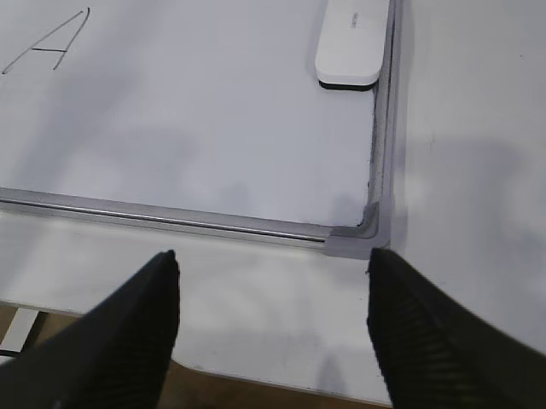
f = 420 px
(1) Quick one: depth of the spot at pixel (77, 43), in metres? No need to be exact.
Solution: 0.49 m
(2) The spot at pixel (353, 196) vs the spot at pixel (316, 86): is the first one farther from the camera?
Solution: no
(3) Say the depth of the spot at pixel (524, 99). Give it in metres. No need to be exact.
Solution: 0.38 m
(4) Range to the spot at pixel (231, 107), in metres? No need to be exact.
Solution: 0.41 m
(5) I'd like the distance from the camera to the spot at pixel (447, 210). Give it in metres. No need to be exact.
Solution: 0.33 m
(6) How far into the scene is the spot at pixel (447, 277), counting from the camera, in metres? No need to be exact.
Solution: 0.30 m
